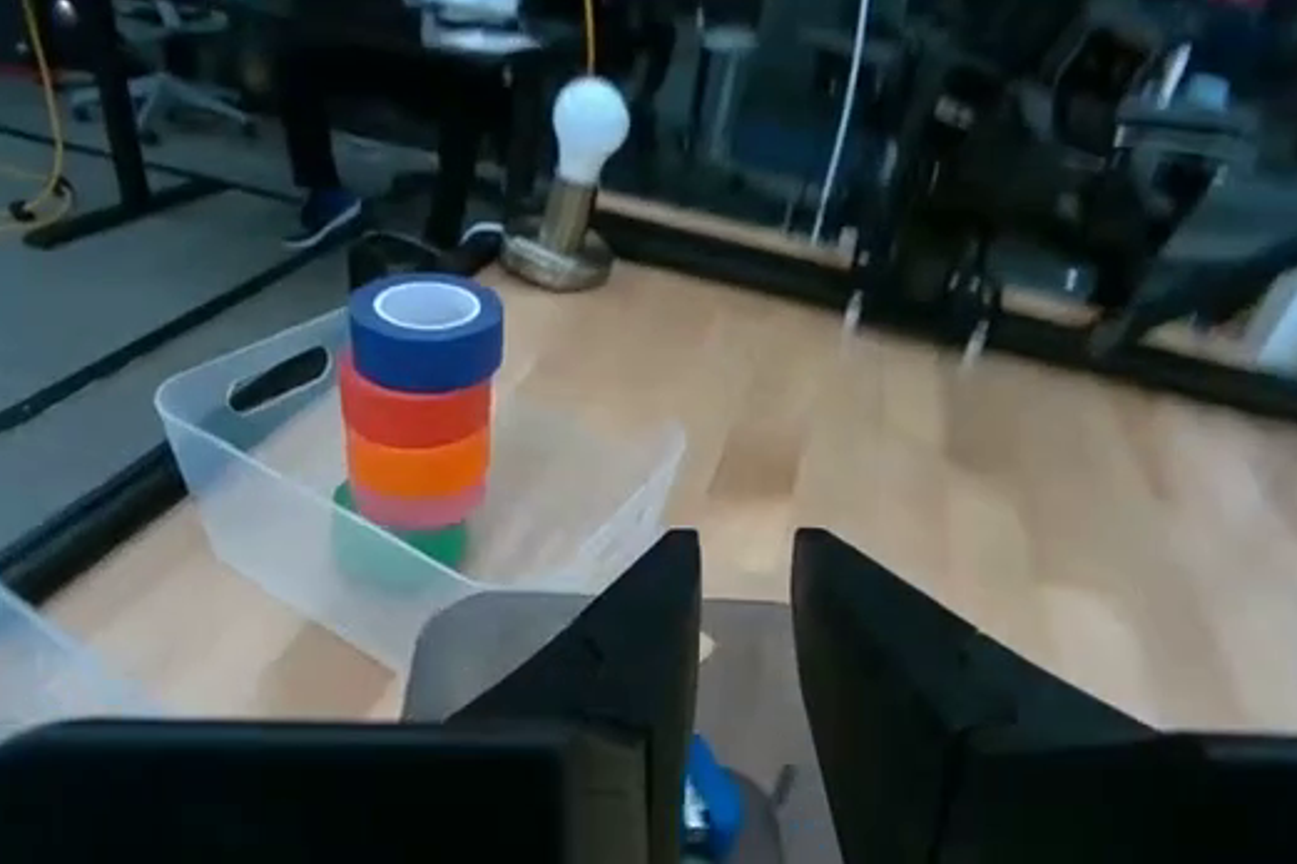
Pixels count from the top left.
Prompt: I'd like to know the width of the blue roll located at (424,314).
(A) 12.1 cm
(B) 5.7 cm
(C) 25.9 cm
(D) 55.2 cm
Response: B

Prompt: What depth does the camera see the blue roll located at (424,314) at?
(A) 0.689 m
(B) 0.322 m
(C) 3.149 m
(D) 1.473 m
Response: B

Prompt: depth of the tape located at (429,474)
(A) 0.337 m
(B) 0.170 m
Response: A

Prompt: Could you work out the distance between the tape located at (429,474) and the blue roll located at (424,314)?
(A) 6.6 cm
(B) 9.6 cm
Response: A

